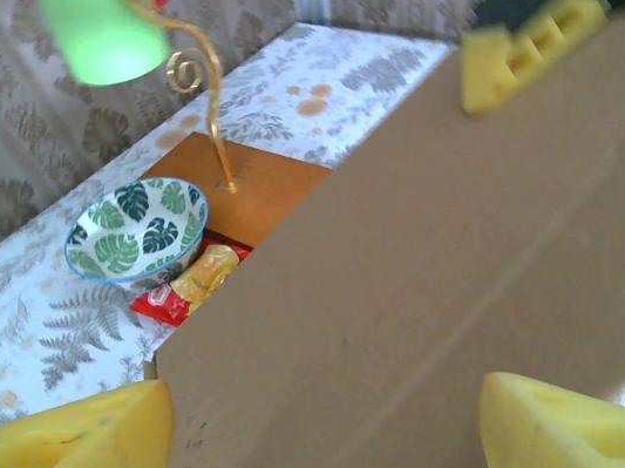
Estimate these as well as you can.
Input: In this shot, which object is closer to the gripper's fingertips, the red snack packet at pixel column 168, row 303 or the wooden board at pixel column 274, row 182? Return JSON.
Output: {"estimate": "red snack packet"}
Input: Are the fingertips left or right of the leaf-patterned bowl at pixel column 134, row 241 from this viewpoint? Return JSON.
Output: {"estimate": "right"}
